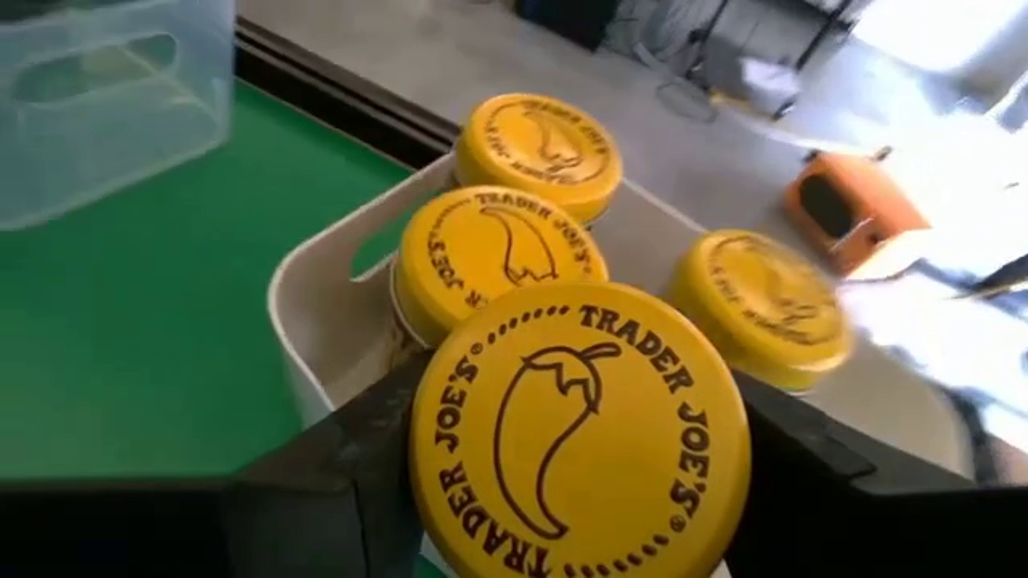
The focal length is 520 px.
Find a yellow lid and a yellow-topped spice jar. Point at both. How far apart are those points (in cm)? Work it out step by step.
Yellow lid: at (580, 432), depth ≈ 7.0 cm
Yellow-topped spice jar: at (750, 291), depth ≈ 13.9 cm
Offset in the image plane ≈ 5.8 cm
Depth offset = 13.9 − 7.0 = 6.9 cm
Distance = √(offset in the image plane² + depth offset²) = √(5.8² + 6.9²) = 9.0 cm
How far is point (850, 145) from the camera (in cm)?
268.2
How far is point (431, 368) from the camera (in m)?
0.075
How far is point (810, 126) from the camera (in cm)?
270.2
